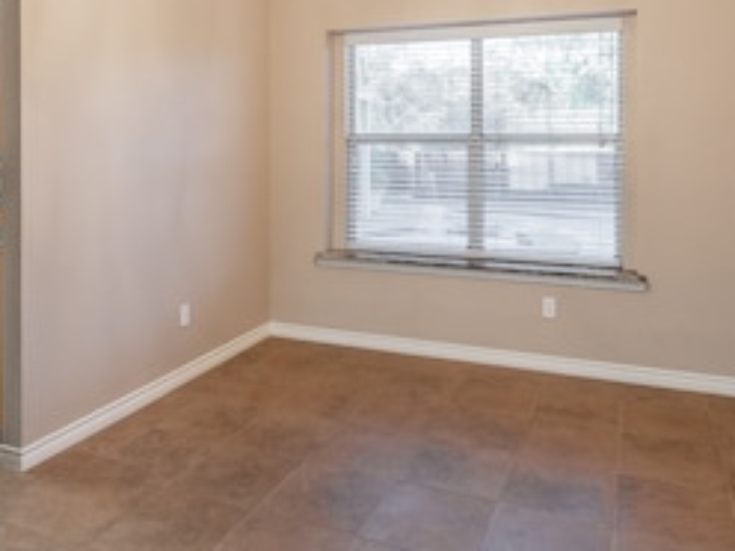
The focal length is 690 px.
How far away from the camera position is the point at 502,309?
4210 mm

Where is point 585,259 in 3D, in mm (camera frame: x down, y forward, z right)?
(-144, 4079, 1251)

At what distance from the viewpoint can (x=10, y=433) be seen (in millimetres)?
2999

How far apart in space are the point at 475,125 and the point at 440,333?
4.21 ft

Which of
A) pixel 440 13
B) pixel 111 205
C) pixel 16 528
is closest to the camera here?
pixel 16 528

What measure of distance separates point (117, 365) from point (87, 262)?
0.56 metres

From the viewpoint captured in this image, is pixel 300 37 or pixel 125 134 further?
pixel 300 37

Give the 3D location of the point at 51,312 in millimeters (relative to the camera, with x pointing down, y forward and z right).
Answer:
(122, 3025, -1356)

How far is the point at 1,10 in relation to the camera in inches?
104

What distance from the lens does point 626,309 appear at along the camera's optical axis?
396 cm

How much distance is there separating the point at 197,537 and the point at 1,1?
7.17ft

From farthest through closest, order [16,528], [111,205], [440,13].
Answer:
[440,13], [111,205], [16,528]

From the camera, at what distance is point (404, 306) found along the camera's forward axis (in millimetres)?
4423

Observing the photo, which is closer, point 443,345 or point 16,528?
point 16,528

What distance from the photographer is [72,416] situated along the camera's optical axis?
10.6 feet

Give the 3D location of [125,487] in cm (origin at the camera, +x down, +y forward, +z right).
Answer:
(77, 287, -94)

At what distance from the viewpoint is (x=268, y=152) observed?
4.55 metres

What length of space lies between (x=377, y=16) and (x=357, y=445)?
2492 millimetres

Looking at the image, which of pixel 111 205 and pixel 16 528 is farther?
pixel 111 205

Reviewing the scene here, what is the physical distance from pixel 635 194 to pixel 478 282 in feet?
3.38

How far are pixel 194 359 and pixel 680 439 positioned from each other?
249 centimetres

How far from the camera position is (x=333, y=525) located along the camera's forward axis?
265 centimetres

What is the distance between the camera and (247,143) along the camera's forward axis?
4.31 m
